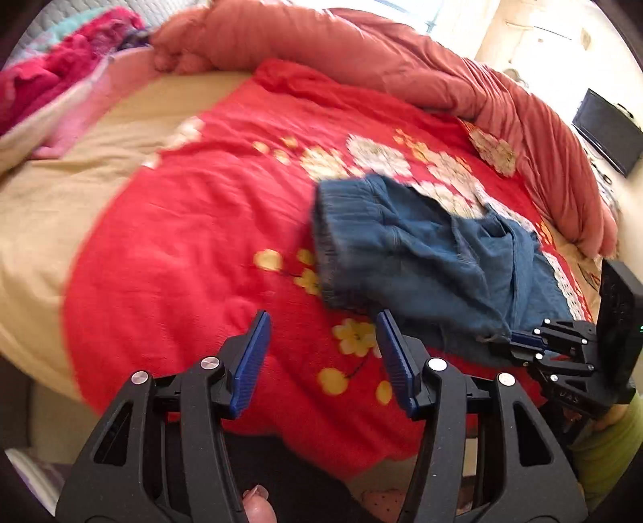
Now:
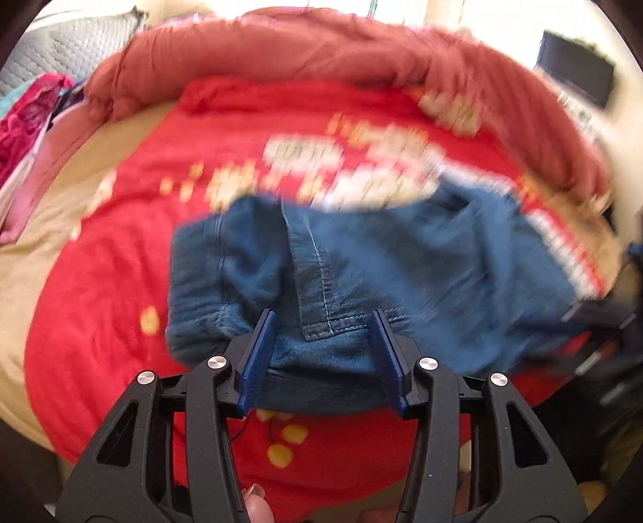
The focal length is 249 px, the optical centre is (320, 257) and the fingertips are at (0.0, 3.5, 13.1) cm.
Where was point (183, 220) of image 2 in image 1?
[288, 181]
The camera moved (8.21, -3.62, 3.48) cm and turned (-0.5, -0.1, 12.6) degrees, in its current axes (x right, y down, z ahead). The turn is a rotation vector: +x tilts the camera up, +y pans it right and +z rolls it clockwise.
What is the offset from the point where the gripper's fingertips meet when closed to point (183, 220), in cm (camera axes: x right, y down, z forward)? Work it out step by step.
Same point in image 1: (288, 181)
Lens distortion: too large to triangulate
Estimated depth ~ 21.4 cm
Right of the camera ~ -13.5 cm
Down from the camera ~ -3.6 cm
From the fingertips = (right, down, depth) - fingertips = (-13.5, -3.6, 21.4) - (0.0, 3.5, 13.1) = (-13.5, -7.1, 8.3) cm
Between the fingers? no
